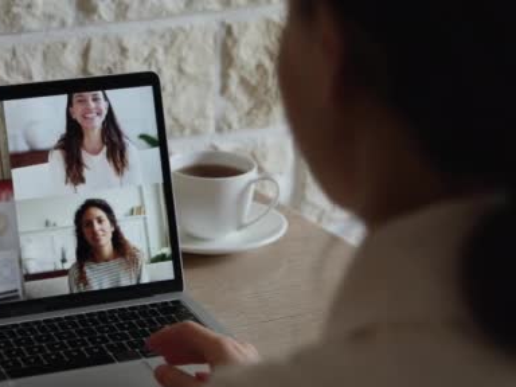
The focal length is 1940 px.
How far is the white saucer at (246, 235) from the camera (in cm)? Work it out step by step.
Endpoints: (187, 253), (279, 211)
Actual span ≈ 10.0 cm
Span in pixels = √((279 - 187)² + (253 - 211)²) = 101 px
Distance = focal length × actual span / span in pixels = 1940 × 10.0 / 101 = 192.1 cm
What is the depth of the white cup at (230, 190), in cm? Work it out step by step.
Endpoints: (173, 192), (279, 192)
Actual span ≈ 10.5 cm
Span in pixels = 279 - 173 = 106 px
Distance = focal length × actual span / span in pixels = 1940 × 10.5 / 106 = 192.2 cm
